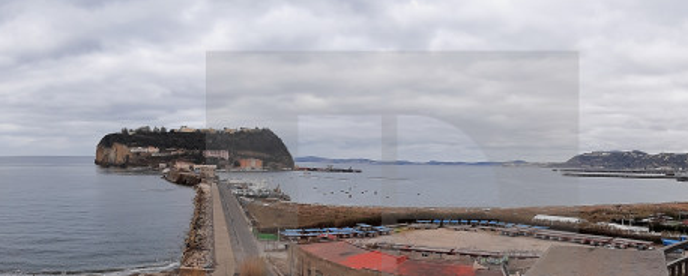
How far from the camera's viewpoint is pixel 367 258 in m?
30.9

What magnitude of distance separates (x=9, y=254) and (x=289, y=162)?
42903 mm

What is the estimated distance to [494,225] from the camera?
2095 inches

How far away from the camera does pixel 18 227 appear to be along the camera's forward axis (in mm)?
71442

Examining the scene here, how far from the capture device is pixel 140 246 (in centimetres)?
5978

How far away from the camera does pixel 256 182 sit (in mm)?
76566

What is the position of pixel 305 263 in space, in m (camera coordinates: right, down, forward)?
(-1.88, 6.63, 33.42)

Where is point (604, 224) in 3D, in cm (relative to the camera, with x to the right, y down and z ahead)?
(2370, 785, 5619)

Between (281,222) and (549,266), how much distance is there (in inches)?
1736

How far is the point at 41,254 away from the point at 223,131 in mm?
45107

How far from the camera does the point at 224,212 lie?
70060 millimetres

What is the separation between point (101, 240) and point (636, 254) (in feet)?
213

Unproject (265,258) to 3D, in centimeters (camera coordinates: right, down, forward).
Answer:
(-461, 741, 3889)

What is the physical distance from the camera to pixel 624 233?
49334 mm

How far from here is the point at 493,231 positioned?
50.5 m

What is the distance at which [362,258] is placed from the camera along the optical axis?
102ft
